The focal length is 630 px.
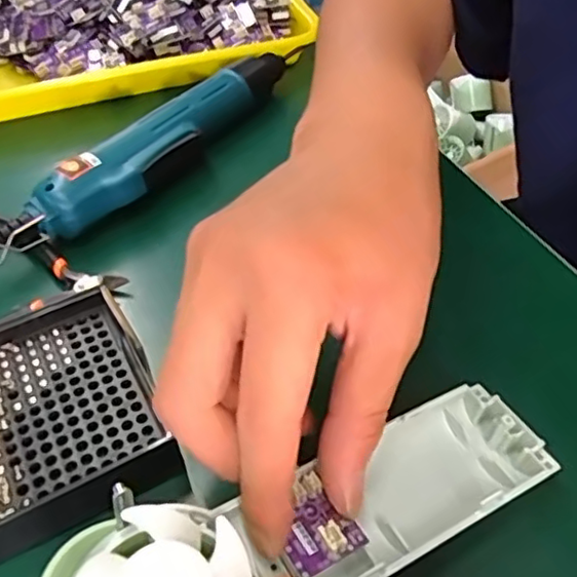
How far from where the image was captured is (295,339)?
18.3 cm

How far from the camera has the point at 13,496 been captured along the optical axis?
0.742ft

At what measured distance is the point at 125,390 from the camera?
25.7cm

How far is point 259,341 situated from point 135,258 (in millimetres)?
194

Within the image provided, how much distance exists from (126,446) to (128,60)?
1.009 ft

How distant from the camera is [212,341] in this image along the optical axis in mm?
190

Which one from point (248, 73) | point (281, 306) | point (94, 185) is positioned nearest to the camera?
point (281, 306)

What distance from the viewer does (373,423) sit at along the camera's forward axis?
21.0 centimetres

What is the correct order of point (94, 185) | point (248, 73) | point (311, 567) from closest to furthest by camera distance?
point (311, 567)
point (94, 185)
point (248, 73)

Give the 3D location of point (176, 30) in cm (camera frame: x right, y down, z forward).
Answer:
(-8.2, -18.7, 44.0)

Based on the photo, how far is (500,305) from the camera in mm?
334

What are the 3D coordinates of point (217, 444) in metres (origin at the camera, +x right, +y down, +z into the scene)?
(-0.022, 0.046, 0.194)

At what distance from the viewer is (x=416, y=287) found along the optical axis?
0.213 meters

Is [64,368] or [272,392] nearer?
[272,392]

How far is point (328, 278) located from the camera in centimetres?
18.3

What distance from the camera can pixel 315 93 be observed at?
0.951 feet

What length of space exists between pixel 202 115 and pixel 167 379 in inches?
8.67

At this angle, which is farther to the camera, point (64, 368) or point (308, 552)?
point (64, 368)

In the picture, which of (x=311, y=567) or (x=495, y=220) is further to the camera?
(x=495, y=220)

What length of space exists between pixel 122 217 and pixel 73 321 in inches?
3.30

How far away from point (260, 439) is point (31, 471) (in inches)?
4.05

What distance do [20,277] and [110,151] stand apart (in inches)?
3.31

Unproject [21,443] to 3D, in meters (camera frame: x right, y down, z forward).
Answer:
(-0.103, 0.059, 0.241)
